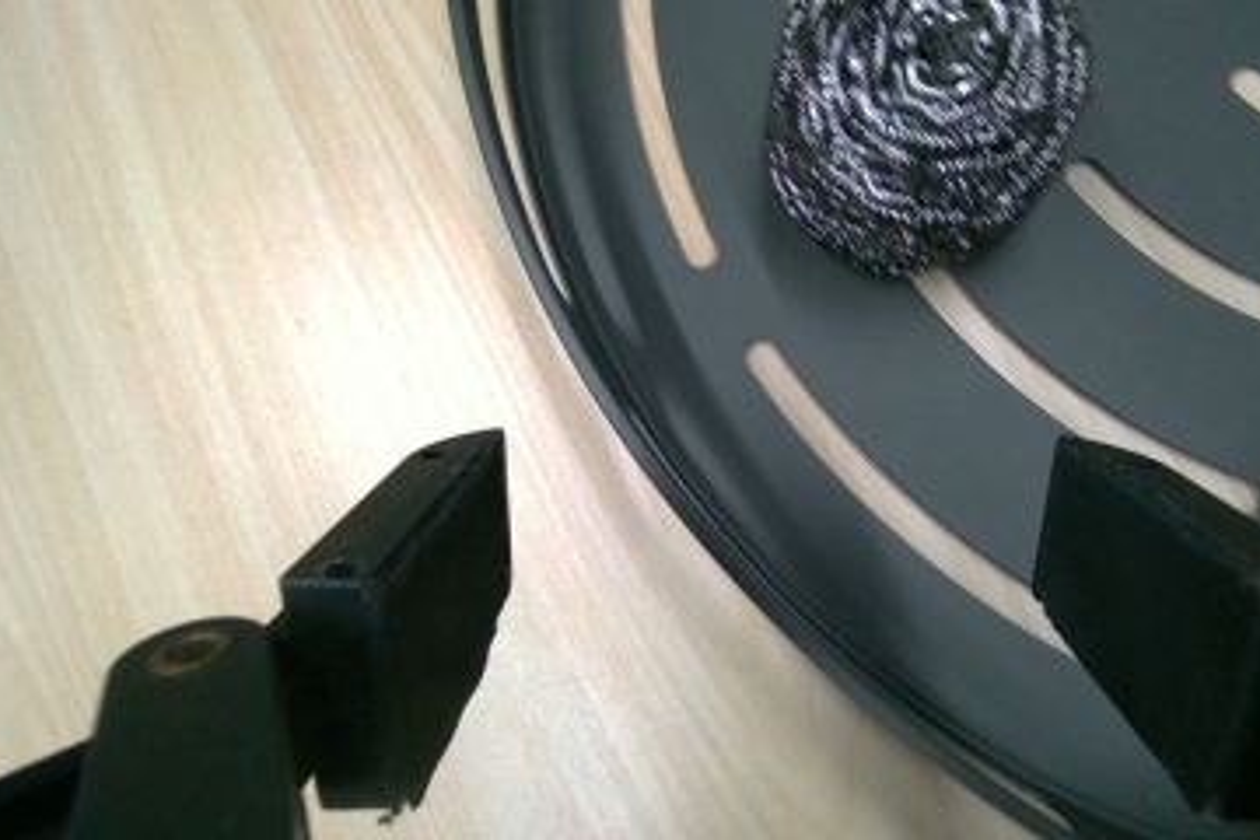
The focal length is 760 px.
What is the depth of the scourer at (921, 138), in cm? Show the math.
True size ≈ 5.5 cm
Endpoints: (768, 138), (1065, 138)
Size in pixels = 1065 - 768 = 297 px
Depth = focal length · true size / size in pixels = 760 · 5.5 / 297 = 14.1 cm
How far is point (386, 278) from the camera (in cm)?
18.3
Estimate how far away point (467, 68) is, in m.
0.184
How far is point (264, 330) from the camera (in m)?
0.185
